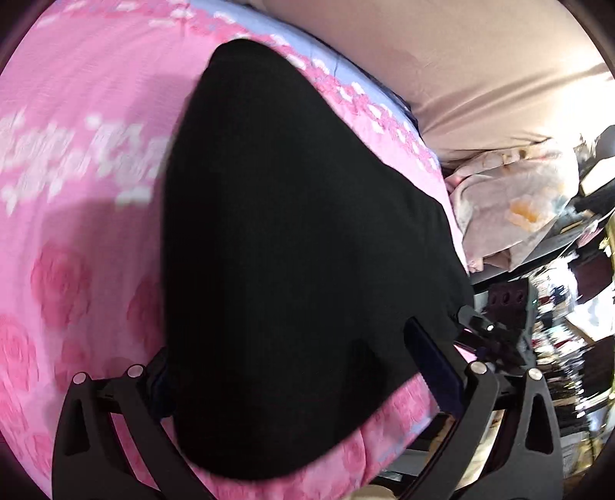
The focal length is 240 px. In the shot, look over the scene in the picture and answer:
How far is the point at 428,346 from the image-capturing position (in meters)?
0.09

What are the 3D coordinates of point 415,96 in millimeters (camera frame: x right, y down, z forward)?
(278, -389, 457)

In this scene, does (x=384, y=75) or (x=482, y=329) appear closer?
(x=482, y=329)

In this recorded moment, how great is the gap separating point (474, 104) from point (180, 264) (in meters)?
0.71

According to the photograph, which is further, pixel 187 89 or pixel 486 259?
pixel 486 259

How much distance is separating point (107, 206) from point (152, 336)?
0.07 metres

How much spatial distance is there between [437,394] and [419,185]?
17.55 inches

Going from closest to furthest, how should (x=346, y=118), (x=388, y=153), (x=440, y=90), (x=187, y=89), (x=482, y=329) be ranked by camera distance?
(x=187, y=89), (x=482, y=329), (x=346, y=118), (x=388, y=153), (x=440, y=90)

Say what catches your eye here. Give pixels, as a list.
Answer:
- crumpled pale blanket [511, 211]
- pink rose-print bedspread [77, 199]
- black pants [291, 249]

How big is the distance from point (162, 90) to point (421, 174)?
514mm

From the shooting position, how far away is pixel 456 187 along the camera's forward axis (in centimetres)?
62.1

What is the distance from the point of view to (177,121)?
13.2cm

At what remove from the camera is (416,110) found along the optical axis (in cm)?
52.4

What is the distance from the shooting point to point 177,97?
135 mm

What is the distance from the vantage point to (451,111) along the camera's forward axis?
1.519ft

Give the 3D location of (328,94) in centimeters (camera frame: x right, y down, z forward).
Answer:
(3.5, -23.7, 30.2)

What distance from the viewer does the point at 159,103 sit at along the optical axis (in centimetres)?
12.4

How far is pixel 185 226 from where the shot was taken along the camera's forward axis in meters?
0.10
